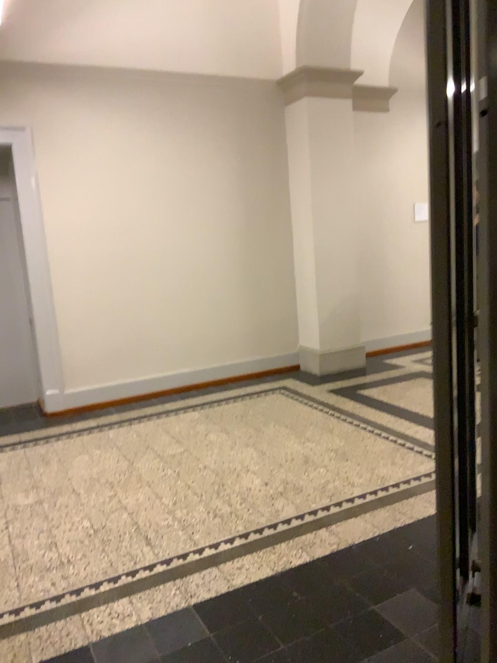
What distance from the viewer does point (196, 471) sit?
3.49m

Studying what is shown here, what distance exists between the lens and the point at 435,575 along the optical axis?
2.21 m

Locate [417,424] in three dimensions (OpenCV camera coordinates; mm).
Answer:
(1255, 745, 4086)

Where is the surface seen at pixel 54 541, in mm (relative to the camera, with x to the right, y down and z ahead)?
(-966, 1086, 2760)

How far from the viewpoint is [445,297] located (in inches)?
62.0

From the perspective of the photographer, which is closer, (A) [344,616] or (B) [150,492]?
(A) [344,616]

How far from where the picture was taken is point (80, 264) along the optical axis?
16.3 feet

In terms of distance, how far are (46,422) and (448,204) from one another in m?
4.11

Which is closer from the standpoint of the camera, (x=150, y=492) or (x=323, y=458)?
(x=150, y=492)

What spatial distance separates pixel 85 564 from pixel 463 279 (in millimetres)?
2054

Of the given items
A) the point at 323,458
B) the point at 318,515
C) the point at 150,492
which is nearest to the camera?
the point at 318,515

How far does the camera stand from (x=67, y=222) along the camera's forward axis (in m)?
4.96

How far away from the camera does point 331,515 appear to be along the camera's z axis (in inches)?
112

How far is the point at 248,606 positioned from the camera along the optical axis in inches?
84.7

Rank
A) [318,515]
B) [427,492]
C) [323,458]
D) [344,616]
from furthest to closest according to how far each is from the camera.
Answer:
[323,458] > [427,492] > [318,515] > [344,616]

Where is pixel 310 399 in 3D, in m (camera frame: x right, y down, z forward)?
(0.56, 0.66, 4.86)

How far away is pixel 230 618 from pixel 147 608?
35 cm

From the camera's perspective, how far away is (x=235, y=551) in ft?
8.36

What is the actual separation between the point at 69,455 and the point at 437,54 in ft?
11.3

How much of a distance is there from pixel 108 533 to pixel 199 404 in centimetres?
221

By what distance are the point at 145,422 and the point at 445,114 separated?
3608mm

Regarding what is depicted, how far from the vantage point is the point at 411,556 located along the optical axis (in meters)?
2.42
